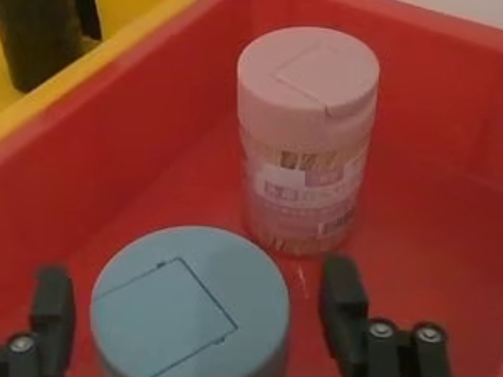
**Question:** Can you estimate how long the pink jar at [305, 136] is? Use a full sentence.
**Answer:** The overall length of the pink jar at [305, 136] works out to 8.9 cm.

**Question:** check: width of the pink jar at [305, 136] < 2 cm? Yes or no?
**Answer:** no

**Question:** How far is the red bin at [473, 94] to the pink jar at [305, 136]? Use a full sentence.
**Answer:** The 3D distance between the red bin and the pink jar at [305, 136] comes to 9.1 cm.

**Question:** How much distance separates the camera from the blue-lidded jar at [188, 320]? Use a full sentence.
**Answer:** Measured from the camera, the blue-lidded jar at [188, 320] is 15.7 cm away.

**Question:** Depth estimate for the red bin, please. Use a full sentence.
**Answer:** By my estimate, the red bin is 26.6 cm from the camera.

